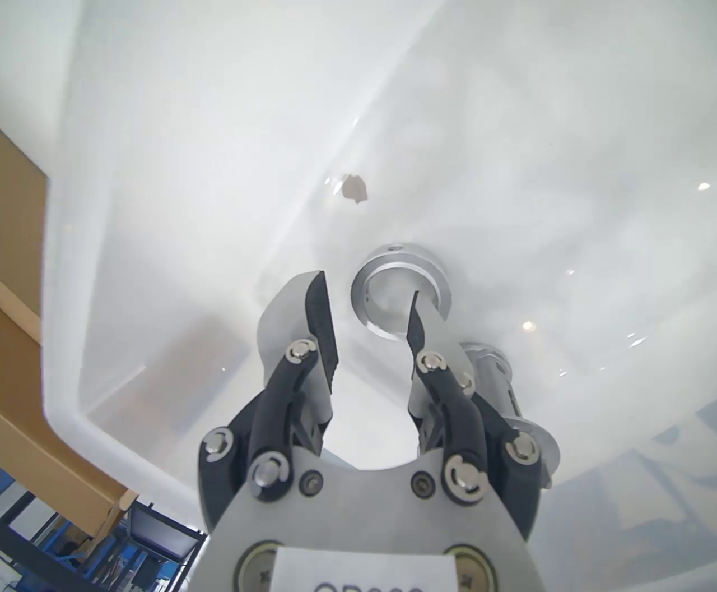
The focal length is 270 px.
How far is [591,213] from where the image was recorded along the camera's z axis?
99mm

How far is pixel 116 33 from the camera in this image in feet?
0.33

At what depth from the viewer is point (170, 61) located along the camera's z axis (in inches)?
4.02

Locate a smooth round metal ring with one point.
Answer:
[399,256]

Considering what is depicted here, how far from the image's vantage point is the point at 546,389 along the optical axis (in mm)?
142

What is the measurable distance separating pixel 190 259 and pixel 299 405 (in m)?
0.12

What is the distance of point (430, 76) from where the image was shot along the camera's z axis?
9.0 centimetres

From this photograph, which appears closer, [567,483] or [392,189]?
[392,189]

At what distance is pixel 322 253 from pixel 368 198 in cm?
3.3

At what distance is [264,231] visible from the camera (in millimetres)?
130

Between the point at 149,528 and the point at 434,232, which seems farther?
the point at 149,528

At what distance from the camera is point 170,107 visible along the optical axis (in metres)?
0.11

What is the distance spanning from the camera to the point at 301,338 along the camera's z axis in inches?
3.64

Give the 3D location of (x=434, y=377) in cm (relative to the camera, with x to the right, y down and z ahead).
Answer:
(2.5, 2.4, 8.0)

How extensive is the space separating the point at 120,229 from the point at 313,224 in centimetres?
11.7

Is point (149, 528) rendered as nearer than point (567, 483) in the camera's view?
No

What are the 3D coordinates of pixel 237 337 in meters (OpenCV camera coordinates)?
(-0.068, 0.024, 0.161)

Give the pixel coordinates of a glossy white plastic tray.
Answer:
(63,414)

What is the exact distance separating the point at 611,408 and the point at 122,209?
0.29 metres
